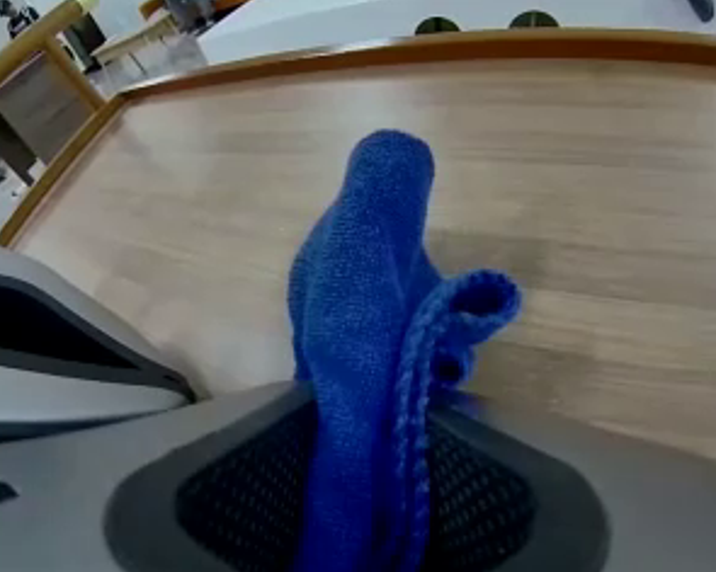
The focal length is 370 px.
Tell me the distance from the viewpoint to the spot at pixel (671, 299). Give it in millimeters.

Somewhere near 101 millimeters.

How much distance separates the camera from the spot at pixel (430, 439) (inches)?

Roughly 3.6 inches from the viewpoint.

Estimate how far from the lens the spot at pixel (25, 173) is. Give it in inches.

I'd estimate 71.1 inches.

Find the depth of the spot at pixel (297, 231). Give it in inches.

Its depth is about 6.8 inches.

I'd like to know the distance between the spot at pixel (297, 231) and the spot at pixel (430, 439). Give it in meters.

0.113 meters or so.

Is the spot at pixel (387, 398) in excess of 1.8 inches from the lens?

Yes

